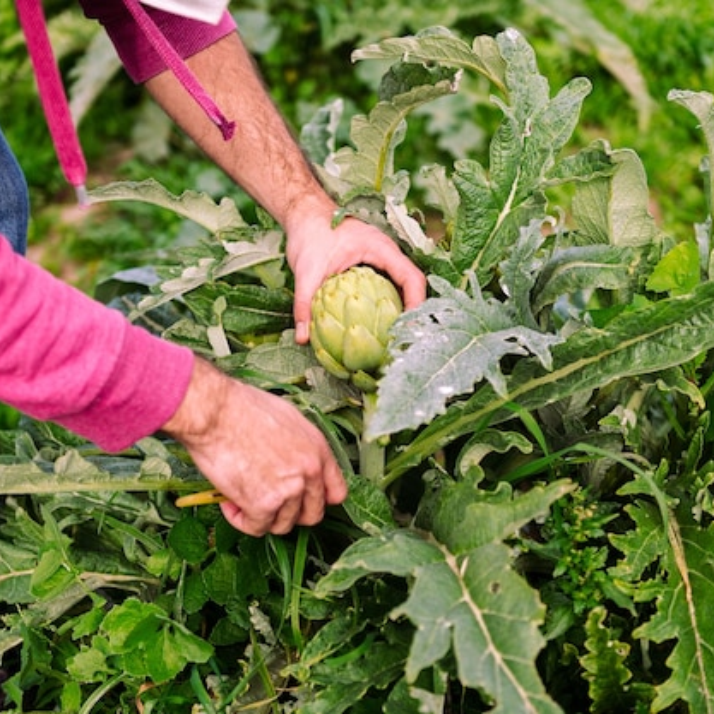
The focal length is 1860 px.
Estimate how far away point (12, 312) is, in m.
1.391
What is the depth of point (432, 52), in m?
1.698
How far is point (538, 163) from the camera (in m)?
1.656
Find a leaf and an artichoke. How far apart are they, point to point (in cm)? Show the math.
Leaf: at (606, 355), depth ≈ 154.0 cm
Artichoke: at (355, 324), depth ≈ 159.3 cm
Offset in the image plane ≈ 20.9 cm
Depth offset = 159.3 − 154.0 = 5.3 cm
Total distance = √(offset in the image plane² + depth offset²) = √(20.9² + 5.3²) = 21.6 cm
